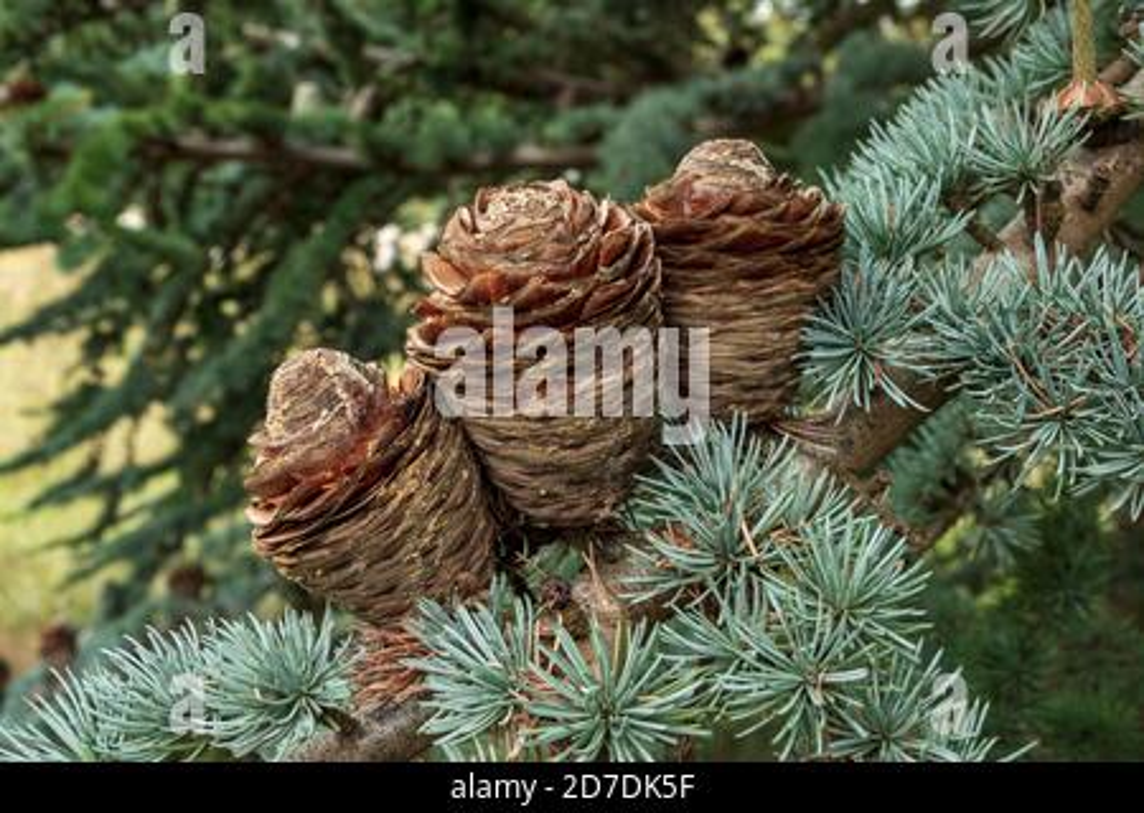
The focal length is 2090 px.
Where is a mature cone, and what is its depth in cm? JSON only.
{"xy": [560, 295], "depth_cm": 43.3}
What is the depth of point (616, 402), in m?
0.448
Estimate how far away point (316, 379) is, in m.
0.437
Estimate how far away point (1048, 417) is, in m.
0.459
